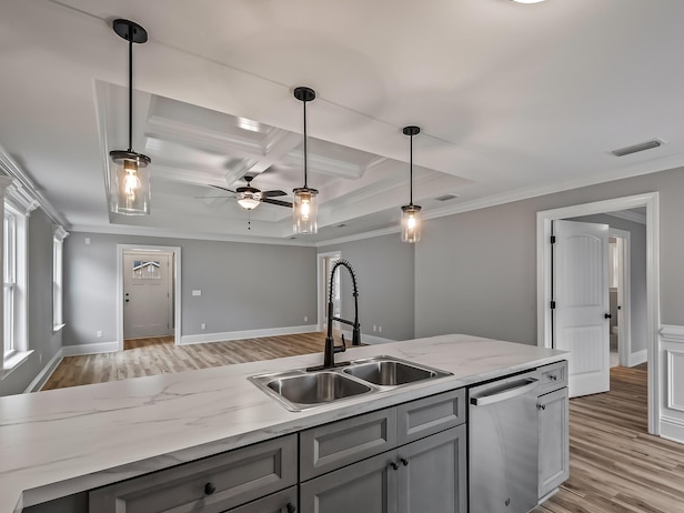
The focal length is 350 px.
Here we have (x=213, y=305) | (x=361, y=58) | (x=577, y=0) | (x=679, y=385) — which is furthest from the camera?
(x=213, y=305)

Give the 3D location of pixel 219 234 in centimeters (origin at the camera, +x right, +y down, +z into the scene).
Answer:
(-263, -46, 746)

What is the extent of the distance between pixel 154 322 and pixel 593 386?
8662mm

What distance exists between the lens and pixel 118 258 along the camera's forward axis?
6727 mm

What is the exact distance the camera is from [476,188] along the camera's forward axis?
411 centimetres

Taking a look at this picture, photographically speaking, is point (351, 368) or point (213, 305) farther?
point (213, 305)

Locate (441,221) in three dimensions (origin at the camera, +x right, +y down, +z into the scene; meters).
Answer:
(1.51, -0.53, 5.33)

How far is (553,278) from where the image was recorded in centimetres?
398

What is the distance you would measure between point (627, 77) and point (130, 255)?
927 centimetres

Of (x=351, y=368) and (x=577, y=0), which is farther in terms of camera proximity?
(x=351, y=368)

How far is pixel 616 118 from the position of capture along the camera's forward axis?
2.36 m

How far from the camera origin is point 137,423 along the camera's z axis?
117cm

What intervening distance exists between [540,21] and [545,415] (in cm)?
207

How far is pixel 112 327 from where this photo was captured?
6.61 metres

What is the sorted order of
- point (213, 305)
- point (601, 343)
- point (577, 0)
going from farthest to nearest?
point (213, 305) > point (601, 343) > point (577, 0)

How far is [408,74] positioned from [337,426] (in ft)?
5.74

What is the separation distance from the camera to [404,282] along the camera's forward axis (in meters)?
6.43

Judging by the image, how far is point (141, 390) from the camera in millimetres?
1515

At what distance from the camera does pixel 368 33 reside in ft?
5.07

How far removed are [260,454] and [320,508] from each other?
1.11 ft

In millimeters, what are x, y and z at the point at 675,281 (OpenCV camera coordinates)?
(2892, 216, 3039)

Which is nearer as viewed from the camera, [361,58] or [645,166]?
[361,58]

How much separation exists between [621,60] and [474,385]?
177cm
